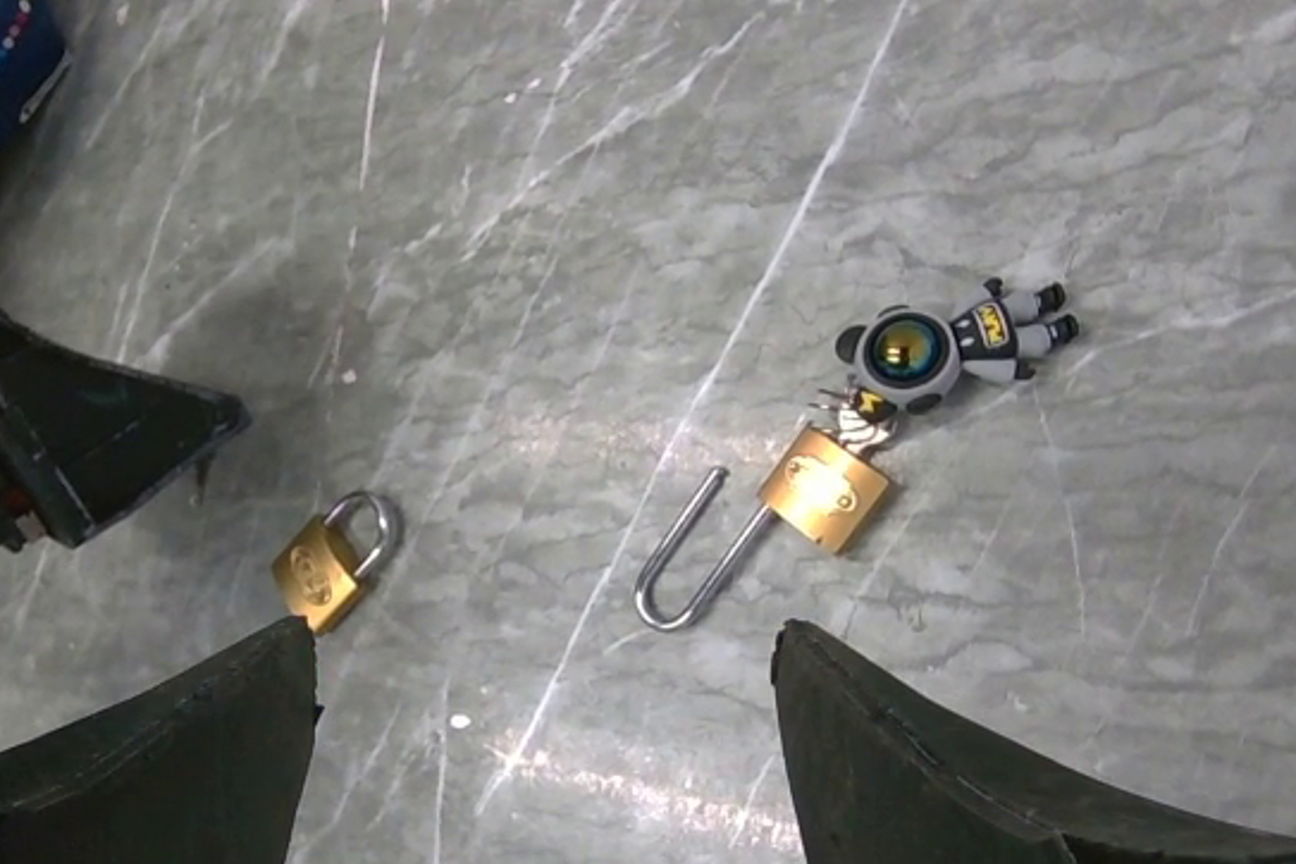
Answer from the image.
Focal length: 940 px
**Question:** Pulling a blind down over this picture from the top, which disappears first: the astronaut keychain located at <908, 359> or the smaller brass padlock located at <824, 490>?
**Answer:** The astronaut keychain

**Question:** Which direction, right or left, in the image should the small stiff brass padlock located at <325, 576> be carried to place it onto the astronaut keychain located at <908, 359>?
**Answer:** Right

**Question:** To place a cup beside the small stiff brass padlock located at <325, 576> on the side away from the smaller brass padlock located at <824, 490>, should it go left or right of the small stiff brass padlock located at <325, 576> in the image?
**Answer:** Left

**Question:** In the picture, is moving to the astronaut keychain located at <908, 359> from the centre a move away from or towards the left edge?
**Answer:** Away from

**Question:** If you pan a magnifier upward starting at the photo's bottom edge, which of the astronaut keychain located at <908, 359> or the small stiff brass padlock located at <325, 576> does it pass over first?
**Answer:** The small stiff brass padlock

